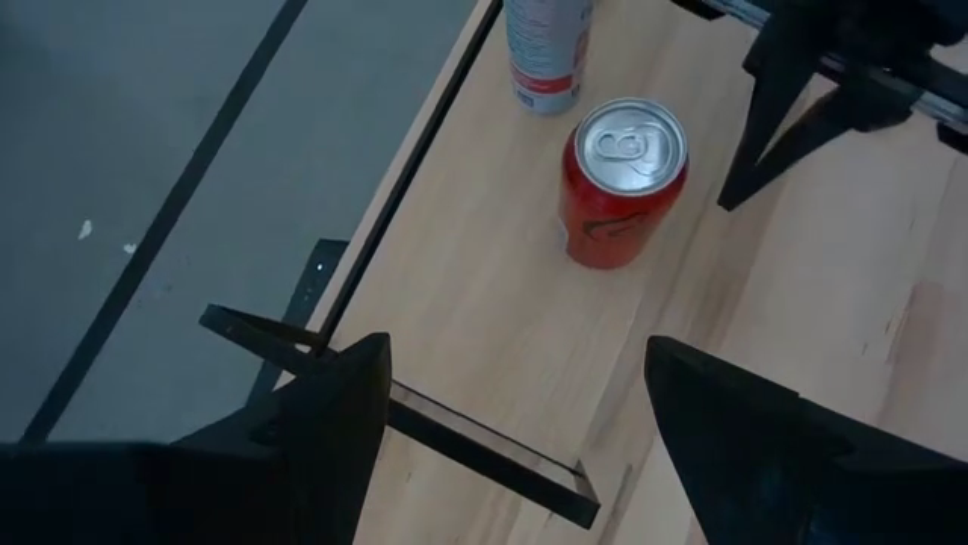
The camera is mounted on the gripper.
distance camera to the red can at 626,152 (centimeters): 24
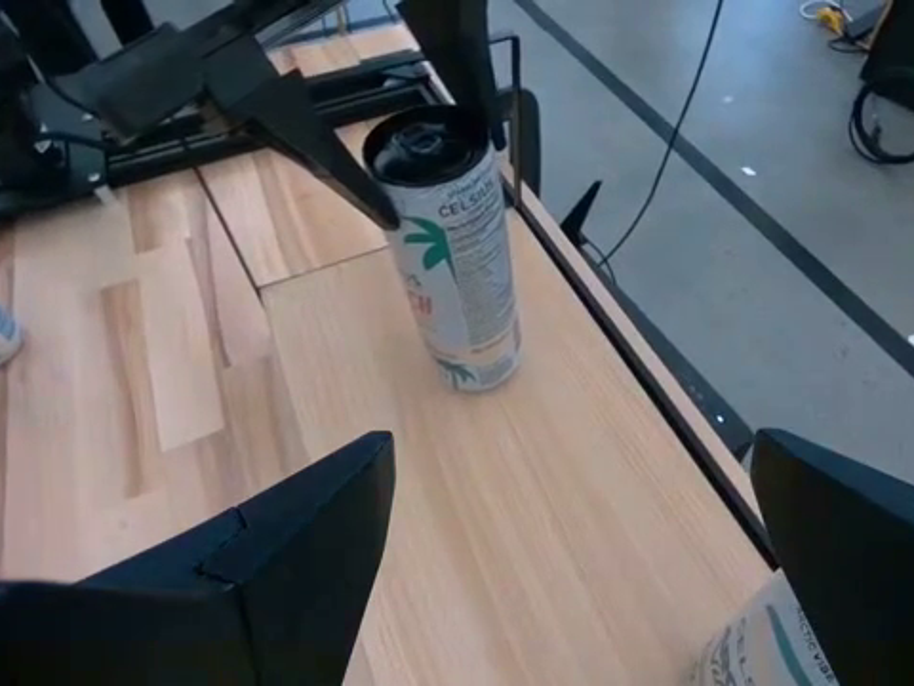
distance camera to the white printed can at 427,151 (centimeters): 26
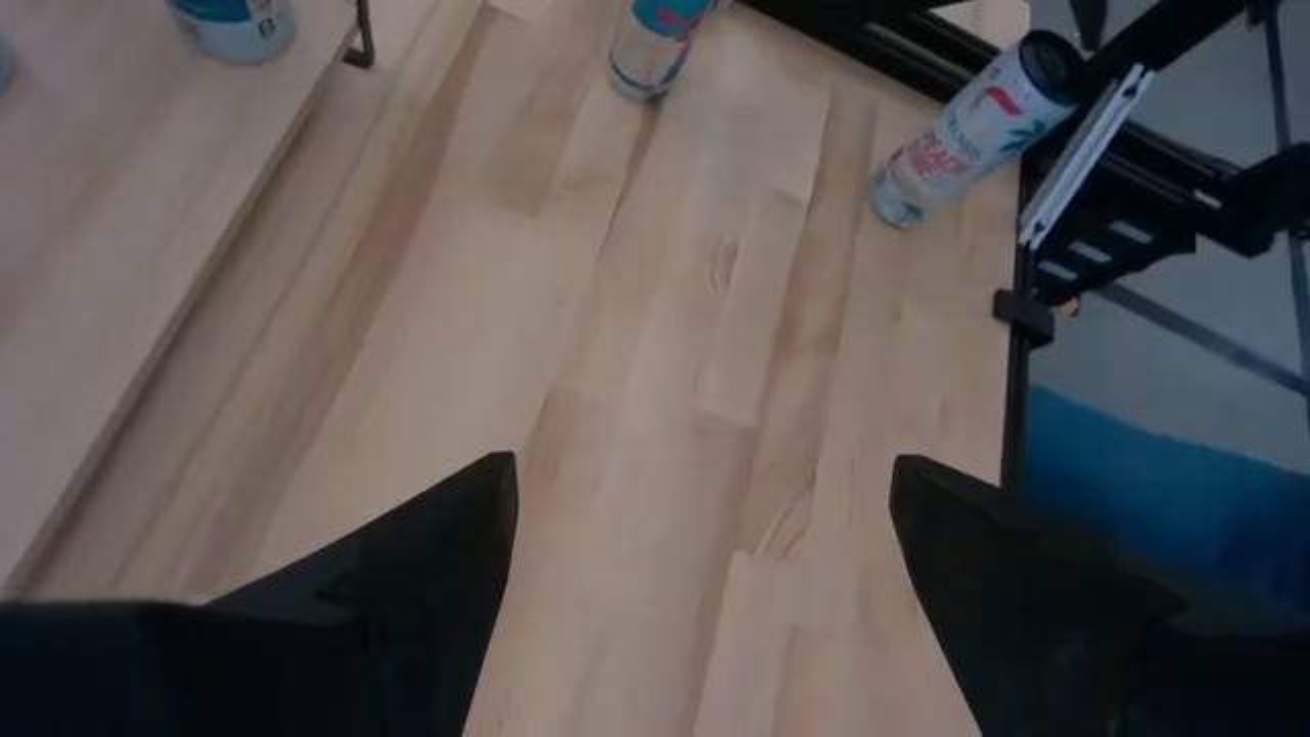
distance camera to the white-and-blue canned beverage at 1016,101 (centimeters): 41
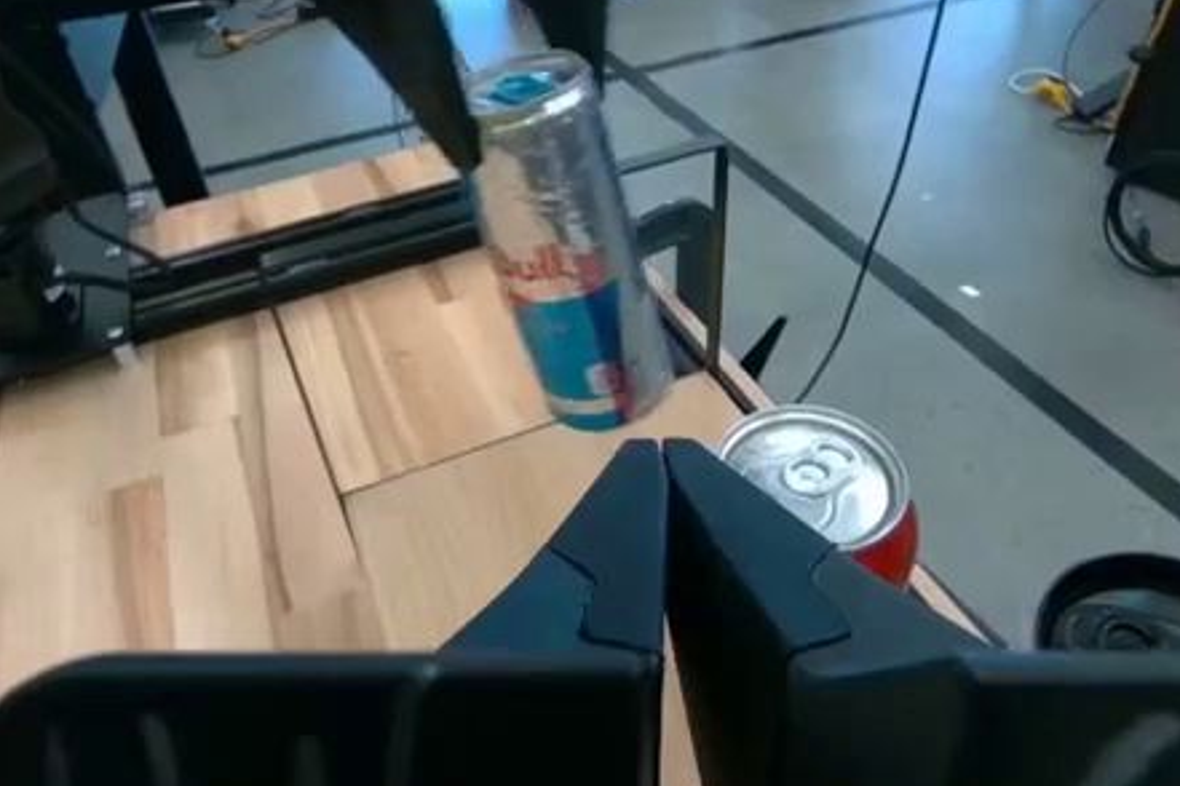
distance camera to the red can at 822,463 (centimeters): 25
